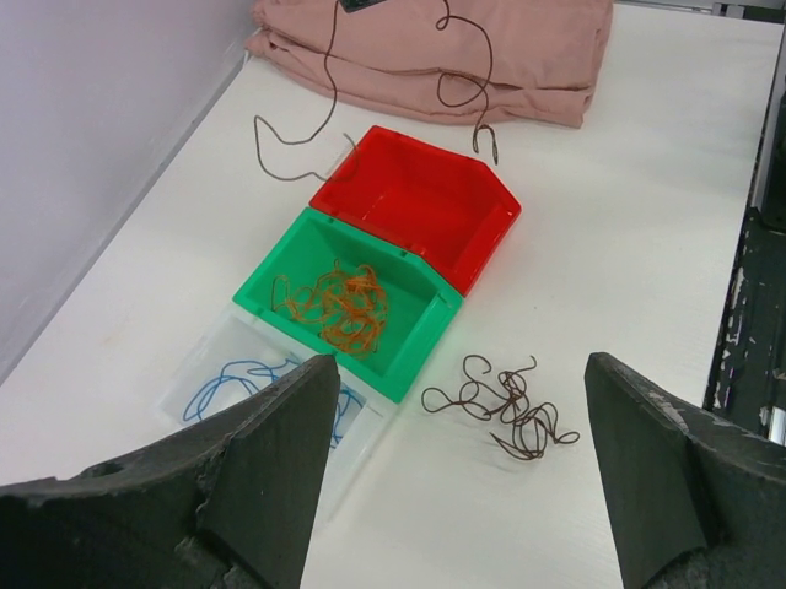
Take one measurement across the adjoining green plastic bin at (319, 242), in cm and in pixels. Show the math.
Physical span ≈ 18.5 cm
Edge pixels: (273, 247), (434, 346)
Span in the image = √((434 - 273)² + (346 - 247)²) = 189 px
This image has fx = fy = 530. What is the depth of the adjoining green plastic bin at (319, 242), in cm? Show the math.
Depth = focal length × physical span / span in the image = 530 × 18.5 / 189 = 51.9 cm
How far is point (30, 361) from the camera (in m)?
0.595
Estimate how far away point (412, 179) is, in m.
0.608
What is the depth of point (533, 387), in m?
0.501
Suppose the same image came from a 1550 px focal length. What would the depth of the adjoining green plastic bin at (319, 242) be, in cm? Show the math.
Depth = focal length × physical span / span in the image = 1550 × 18.5 / 189 = 151.7 cm
